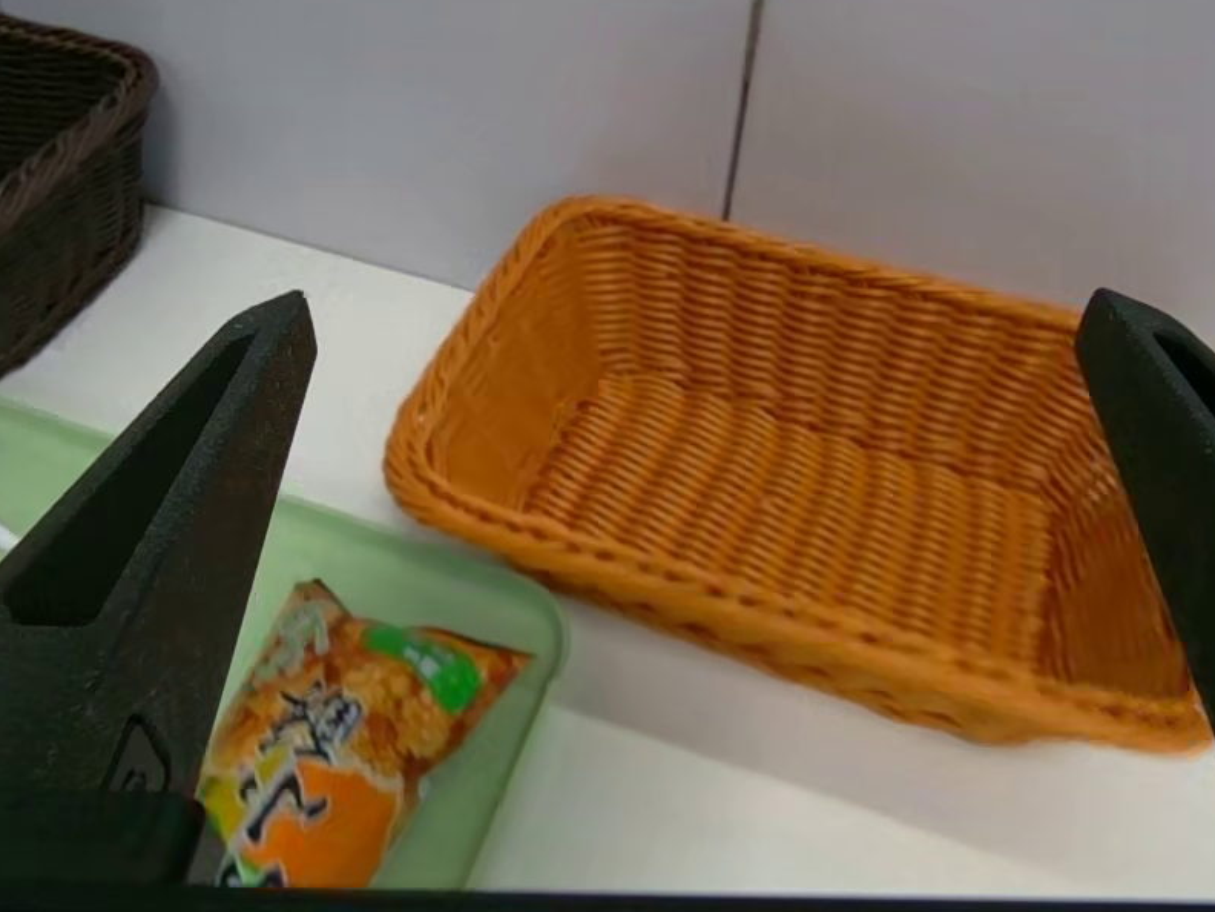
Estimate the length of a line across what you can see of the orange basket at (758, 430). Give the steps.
Actual size ≈ 18.0 cm
Edge pixels: (776, 675), (880, 267)
Apparent size = √((880 − 776)² + (675 − 267)²) = 421 px
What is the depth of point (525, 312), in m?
0.440
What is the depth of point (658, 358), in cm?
49.7
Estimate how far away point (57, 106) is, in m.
0.534
